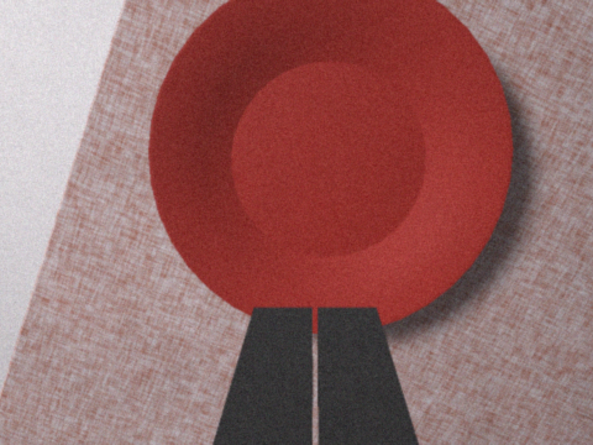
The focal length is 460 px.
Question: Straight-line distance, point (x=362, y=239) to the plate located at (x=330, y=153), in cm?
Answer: 6.1

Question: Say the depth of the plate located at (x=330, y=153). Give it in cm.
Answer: 29.7

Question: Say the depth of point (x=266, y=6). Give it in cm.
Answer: 26.4

